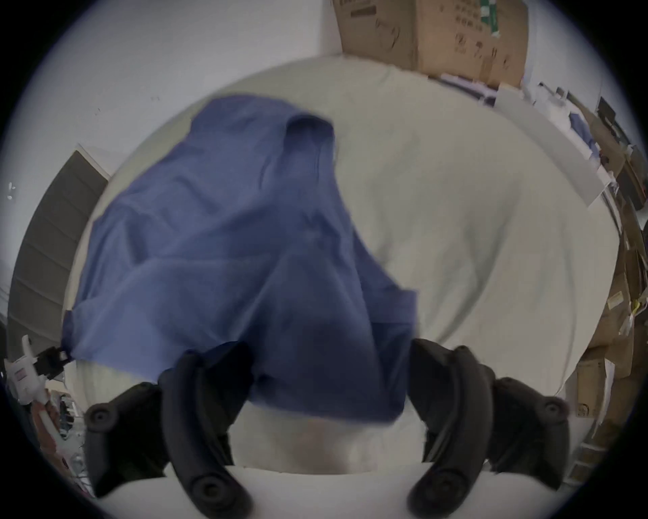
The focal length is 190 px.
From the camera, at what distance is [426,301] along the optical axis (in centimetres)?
9.4

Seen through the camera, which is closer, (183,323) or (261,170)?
(183,323)

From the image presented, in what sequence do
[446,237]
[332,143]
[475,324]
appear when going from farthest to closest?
1. [332,143]
2. [446,237]
3. [475,324]

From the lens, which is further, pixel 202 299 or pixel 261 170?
pixel 261 170

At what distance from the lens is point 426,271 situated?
0.333ft

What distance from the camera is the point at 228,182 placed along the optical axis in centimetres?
17.2

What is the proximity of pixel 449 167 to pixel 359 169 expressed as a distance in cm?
8.2

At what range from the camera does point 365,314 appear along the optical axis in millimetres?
108

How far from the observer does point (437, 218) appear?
0.377ft

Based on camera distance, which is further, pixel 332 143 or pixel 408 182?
pixel 332 143

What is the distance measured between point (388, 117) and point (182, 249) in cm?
26.4

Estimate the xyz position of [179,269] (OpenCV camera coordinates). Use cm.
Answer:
(-13.0, 0.8, 14.1)

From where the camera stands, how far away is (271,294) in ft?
0.402

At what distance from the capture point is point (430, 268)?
0.334ft

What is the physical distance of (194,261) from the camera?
0.469 ft

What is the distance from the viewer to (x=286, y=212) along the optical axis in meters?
0.145

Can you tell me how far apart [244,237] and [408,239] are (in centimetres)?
12.0

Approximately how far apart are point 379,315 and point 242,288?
0.094 m

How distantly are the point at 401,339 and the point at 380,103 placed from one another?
0.282 metres

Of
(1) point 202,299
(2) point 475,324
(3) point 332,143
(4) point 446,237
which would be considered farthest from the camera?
(3) point 332,143

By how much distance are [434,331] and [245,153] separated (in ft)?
0.793

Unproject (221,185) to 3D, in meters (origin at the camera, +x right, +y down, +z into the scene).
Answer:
(-0.106, -0.077, 0.172)

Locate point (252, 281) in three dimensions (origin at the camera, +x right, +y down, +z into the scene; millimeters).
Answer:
(-50, 15, 130)
